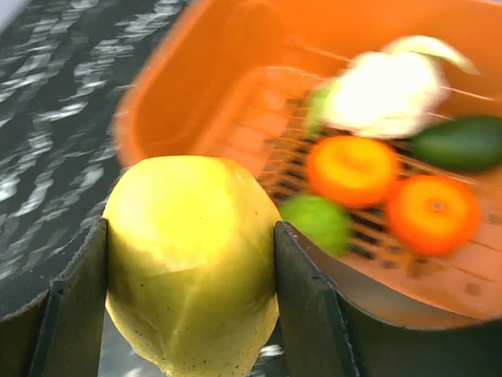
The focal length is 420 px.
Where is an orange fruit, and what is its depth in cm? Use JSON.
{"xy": [432, 211], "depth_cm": 36.7}
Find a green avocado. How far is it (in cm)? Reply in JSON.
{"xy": [474, 144], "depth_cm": 39.3}
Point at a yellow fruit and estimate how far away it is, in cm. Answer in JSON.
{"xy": [190, 218], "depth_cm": 12.9}
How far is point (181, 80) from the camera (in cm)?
43.1
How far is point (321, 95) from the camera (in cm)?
42.7
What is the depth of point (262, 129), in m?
0.506
